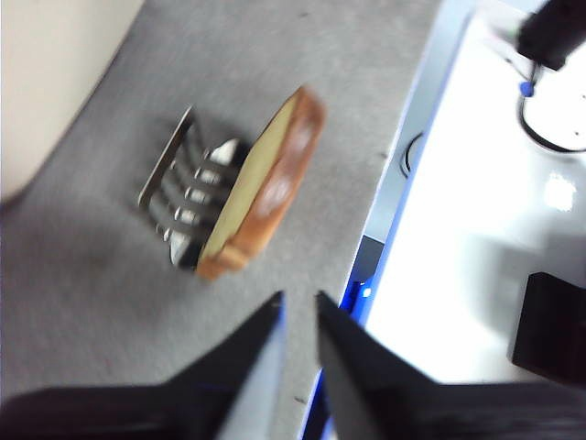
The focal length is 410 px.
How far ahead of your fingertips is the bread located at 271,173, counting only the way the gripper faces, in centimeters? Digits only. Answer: 10.0
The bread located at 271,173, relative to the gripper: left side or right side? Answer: left
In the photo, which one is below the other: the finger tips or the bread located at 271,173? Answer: the finger tips
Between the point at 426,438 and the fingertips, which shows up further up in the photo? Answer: the fingertips
